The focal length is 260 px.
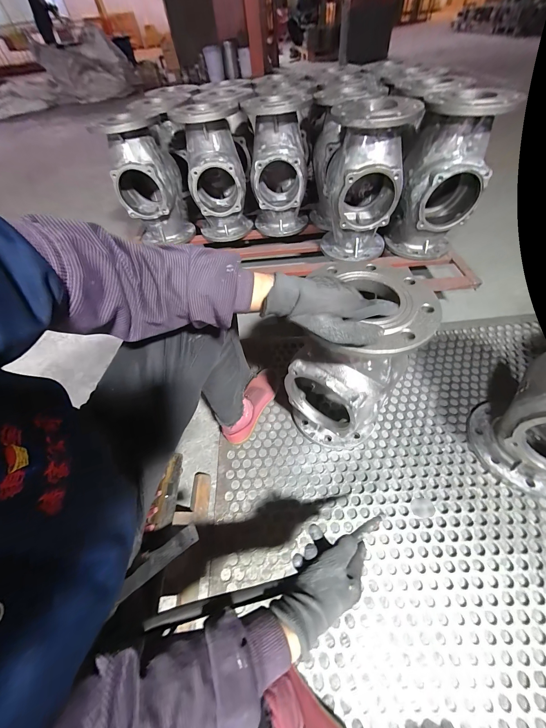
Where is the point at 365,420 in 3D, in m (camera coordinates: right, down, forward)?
(0.171, 0.106, 0.481)

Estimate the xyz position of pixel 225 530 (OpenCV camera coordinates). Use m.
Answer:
(-0.101, 0.358, 0.555)

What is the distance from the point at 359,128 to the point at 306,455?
796mm

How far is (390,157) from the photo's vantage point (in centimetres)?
64.3

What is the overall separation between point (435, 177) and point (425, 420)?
62.9 cm

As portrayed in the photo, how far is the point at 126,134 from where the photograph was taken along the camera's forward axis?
31.37 inches

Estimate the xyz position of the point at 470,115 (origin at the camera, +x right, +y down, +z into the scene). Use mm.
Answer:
(440, -554, 576)

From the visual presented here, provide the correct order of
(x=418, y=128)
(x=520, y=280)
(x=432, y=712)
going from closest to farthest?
1. (x=432, y=712)
2. (x=418, y=128)
3. (x=520, y=280)

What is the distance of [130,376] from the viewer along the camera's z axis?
365mm

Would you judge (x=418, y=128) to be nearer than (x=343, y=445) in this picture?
No

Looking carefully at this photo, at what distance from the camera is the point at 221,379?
0.474 m

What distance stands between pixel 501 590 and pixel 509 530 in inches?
4.18

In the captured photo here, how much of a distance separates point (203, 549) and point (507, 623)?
1.817 ft

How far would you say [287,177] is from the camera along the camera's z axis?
40.32 inches

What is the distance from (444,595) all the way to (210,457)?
21.02 inches

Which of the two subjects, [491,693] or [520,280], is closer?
[491,693]

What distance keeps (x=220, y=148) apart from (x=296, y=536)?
3.738 ft

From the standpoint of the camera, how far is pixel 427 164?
0.697 meters

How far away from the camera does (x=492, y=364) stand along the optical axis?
743mm

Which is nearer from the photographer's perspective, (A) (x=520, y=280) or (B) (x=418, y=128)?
(B) (x=418, y=128)

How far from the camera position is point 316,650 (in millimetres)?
444

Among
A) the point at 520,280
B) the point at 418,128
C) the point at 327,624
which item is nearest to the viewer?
the point at 327,624

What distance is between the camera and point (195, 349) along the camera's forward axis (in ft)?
1.250
